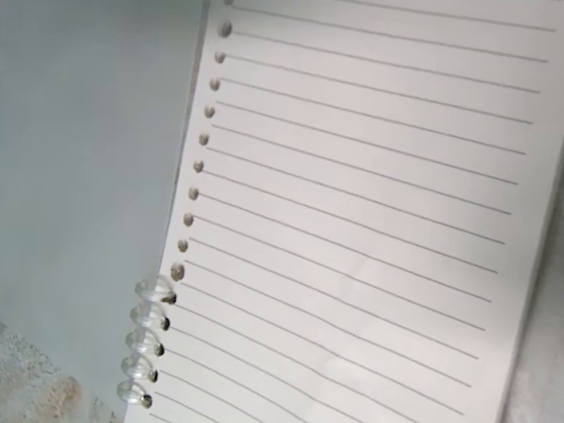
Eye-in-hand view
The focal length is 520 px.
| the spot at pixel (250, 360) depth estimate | 20.6 cm |
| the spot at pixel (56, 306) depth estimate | 28.6 cm |
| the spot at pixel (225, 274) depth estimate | 21.5 cm |
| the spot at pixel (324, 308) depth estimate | 18.4 cm |
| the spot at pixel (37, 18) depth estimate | 30.4 cm |
